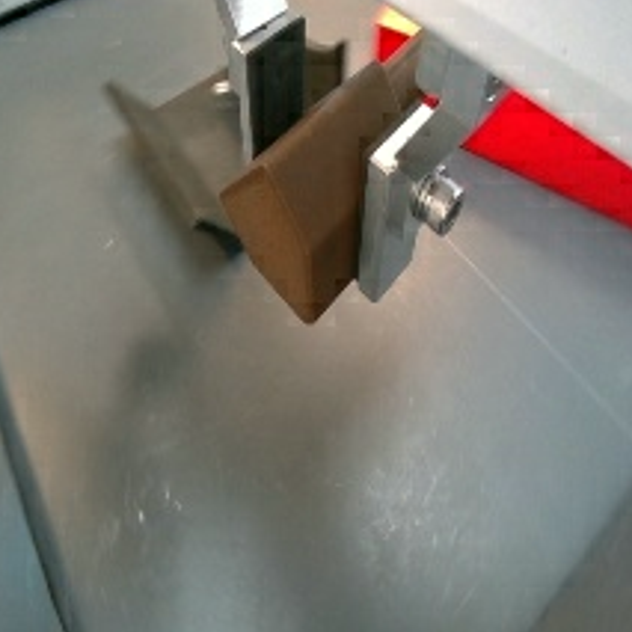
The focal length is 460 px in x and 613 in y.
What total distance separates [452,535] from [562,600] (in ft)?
0.15

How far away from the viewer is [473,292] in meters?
0.27

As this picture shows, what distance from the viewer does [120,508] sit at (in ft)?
0.71

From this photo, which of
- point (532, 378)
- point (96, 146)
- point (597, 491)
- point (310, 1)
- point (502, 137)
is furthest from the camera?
point (310, 1)

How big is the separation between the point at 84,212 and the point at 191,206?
0.316 feet

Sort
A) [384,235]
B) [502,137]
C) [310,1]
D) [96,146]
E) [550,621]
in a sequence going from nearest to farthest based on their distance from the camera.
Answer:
[384,235], [550,621], [502,137], [96,146], [310,1]

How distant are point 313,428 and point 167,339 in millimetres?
90

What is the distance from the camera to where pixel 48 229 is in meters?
0.29

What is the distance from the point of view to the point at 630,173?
0.27 meters

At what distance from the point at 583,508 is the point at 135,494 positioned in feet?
0.69

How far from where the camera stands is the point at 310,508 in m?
0.22

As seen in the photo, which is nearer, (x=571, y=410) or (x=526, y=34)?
(x=526, y=34)

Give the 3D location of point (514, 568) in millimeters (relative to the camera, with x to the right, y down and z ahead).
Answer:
(87, 83, 207)

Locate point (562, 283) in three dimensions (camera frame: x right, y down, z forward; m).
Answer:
(0.144, -0.014, 0.273)

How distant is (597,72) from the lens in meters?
0.06

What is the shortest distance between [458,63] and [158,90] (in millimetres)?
310

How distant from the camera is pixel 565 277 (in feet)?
0.90

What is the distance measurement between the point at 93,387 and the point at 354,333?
142mm

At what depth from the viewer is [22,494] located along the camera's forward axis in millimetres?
218

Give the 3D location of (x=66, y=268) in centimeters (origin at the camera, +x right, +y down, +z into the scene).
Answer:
(-15.2, -2.2, 27.6)

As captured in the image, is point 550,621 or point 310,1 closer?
point 550,621

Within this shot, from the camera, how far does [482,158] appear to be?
1.043 ft

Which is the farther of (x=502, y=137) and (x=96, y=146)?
(x=96, y=146)
